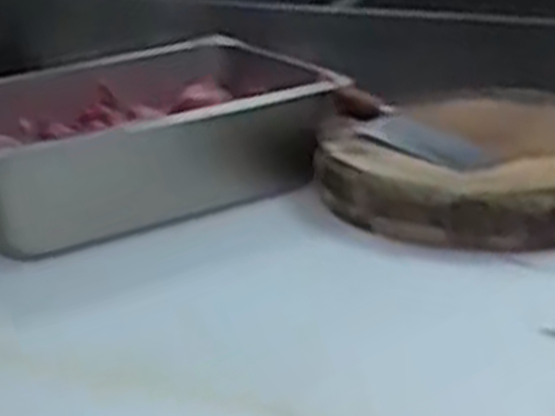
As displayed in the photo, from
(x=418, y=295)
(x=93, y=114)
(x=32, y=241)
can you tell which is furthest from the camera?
(x=93, y=114)

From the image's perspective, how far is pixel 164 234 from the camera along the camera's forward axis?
138.1 centimetres

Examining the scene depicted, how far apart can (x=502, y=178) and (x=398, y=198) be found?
11.9cm

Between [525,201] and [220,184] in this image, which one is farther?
[220,184]

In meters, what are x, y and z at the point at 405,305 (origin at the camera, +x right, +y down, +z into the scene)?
(0.132, 0.101, 1.178)

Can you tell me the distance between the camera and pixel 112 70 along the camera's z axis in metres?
1.718

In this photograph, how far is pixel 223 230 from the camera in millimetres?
1373

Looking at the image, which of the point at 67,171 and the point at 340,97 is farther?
the point at 340,97

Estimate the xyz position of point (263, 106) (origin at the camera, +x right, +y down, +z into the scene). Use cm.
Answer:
(-1.7, -12.4, 139.2)

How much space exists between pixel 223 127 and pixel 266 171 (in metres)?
0.130

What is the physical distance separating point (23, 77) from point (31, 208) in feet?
1.046

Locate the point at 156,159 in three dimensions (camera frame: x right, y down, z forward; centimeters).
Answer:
(-14.5, -5.9, 135.4)

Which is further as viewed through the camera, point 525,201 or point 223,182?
point 223,182

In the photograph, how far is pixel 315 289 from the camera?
1194mm

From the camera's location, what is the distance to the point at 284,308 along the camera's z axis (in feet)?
3.765

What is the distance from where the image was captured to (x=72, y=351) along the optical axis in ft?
3.581

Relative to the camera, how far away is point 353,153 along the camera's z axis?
140.9 cm

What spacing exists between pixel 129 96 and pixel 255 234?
506 millimetres

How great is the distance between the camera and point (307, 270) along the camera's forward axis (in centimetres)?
123.3

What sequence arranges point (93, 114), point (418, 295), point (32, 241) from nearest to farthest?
point (418, 295) < point (32, 241) < point (93, 114)

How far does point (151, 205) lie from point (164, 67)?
1.293 ft

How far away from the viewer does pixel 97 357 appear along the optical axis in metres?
1.082

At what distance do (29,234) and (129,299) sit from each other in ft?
0.930
